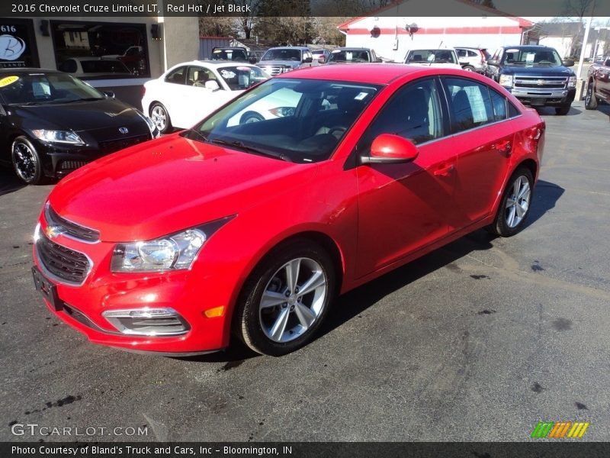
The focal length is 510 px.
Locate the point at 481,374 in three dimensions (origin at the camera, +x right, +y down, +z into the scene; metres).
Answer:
(1.03, 0.85, 3.01)

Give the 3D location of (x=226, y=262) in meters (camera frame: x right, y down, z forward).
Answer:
(-0.41, 0.17, 2.64)

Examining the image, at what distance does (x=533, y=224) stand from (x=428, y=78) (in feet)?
8.42

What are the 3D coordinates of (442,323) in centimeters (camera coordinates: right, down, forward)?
(96, 65, 357)

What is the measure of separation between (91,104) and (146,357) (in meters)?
5.55

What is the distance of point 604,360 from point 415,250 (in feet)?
4.54

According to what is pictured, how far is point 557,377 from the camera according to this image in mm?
2990

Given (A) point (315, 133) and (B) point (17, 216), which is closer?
(A) point (315, 133)

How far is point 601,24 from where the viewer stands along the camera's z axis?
233 feet

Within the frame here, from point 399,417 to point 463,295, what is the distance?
161cm

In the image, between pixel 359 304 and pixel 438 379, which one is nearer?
pixel 438 379

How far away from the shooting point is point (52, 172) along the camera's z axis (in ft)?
21.6

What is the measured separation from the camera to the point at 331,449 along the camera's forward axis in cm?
245

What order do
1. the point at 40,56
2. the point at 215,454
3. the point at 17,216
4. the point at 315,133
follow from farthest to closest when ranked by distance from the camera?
1. the point at 40,56
2. the point at 17,216
3. the point at 315,133
4. the point at 215,454

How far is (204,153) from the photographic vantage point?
11.6 feet

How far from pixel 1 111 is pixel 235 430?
6320 mm

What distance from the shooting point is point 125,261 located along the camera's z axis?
263 centimetres

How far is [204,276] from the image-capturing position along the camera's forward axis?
2604mm

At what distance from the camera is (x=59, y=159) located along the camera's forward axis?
6.54m

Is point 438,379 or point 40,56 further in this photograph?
point 40,56

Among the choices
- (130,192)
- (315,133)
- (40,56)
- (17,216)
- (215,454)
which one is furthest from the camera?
(40,56)

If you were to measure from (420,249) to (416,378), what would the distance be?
119cm

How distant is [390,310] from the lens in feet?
12.2
